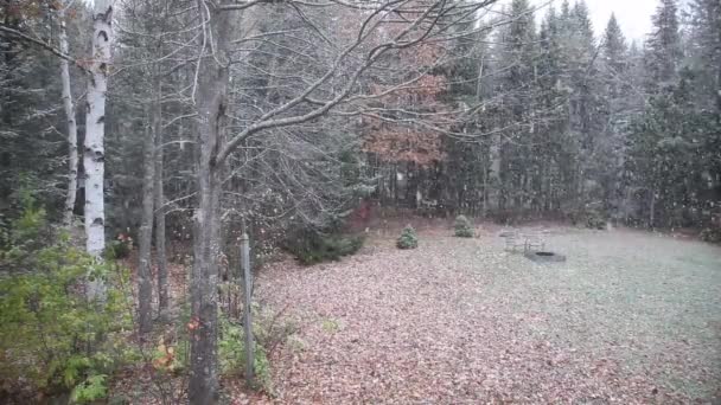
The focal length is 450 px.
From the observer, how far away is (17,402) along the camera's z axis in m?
3.70

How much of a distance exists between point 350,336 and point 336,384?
1630 millimetres

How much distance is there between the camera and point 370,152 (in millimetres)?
16562

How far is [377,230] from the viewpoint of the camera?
55.5 feet

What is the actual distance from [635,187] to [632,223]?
155 centimetres

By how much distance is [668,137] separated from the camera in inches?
697

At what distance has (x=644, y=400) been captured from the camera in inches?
183

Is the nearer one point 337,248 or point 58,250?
point 58,250

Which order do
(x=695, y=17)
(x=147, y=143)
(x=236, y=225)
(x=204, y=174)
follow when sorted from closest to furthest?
(x=204, y=174), (x=147, y=143), (x=236, y=225), (x=695, y=17)

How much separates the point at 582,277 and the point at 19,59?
13710mm

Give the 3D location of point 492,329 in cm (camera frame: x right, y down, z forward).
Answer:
(203, 195, 687)

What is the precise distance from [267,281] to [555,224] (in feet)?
47.5

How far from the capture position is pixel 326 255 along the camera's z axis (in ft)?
40.1

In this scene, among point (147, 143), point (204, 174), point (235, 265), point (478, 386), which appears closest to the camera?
point (204, 174)

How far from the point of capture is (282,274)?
36.1 feet

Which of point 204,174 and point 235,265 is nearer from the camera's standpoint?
point 204,174

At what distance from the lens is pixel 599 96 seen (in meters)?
21.5

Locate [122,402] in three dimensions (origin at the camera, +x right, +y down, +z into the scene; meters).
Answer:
(-2.07, 1.74, 3.90)

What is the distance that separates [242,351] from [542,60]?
731 inches

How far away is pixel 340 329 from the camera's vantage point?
6.85 m

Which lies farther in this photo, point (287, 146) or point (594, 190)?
point (594, 190)

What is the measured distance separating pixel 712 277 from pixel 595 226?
876cm

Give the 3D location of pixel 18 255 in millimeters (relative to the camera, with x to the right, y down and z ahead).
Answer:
(-2859, 441, 3748)
